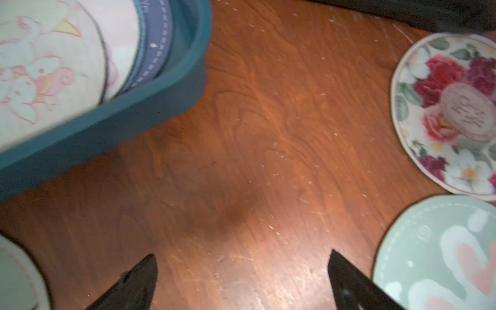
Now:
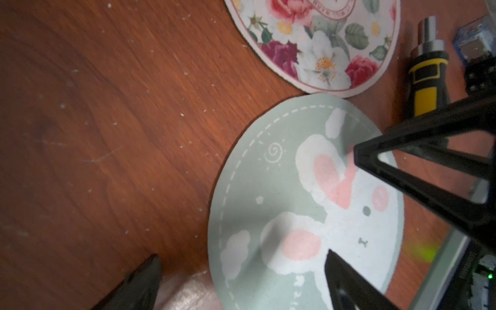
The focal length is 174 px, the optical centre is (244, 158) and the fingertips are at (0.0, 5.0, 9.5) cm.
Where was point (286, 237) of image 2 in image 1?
[428, 298]
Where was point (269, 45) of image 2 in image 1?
[424, 158]
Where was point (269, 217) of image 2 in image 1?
[416, 279]
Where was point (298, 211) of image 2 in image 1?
[440, 282]
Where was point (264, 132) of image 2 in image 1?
[417, 216]
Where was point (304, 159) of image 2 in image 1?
[448, 243]
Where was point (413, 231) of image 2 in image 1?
out of view
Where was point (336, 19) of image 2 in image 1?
[480, 141]
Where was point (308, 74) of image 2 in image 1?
[454, 180]
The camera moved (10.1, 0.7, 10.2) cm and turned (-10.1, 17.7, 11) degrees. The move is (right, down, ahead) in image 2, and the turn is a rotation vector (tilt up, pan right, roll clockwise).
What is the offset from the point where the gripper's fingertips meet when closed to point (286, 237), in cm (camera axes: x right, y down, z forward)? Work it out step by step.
Match in image 1: (428, 298)
Lens distortion: small
Without the rotation = (428, 298) rotated by (10.1, -17.7, -11) degrees = (343, 209)
Parallax in x = 343 - 286 = 57 px
Pixels from centre = 343 - 244 = 99 px
Depth = (focal length × move right - pixels from centre × move ahead) / parallax = (174 × 10.1 - 99 × 10.2) / 57 = (1757.4 - 1009.8) / 57 = 747.6 / 57 = 13.1 cm
Right of the camera ≈ 3.2 cm
Down from the camera ≈ 5.6 cm
Offset = (right, down, depth) - fingertips = (3.2, 5.6, 13.1) - (0.0, 5.0, 9.5) = (3.2, 0.6, 3.6) cm
Between the fingers? no
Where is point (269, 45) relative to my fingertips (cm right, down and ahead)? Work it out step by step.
Match in image 1: (424, 158)
Lens distortion: small
Without the rotation = (424, 158) rotated by (10.1, -17.7, -11) degrees = (336, 107)
Parallax in x = 336 - 269 = 67 px
Pixels from centre = 336 - 244 = 92 px
Depth = (focal length × move right - pixels from centre × move ahead) / parallax = (174 × 10.1 - 92 × 10.2) / 67 = (1757.4 - 938.4) / 67 = 819 / 67 = 12.2 cm
Right of the camera ≈ 1.8 cm
Down from the camera ≈ -7.4 cm
Offset = (right, down, depth) - fingertips = (1.8, -7.4, 12.2) - (0.0, 5.0, 9.5) = (1.8, -12.4, 2.7) cm
Between the fingers? no
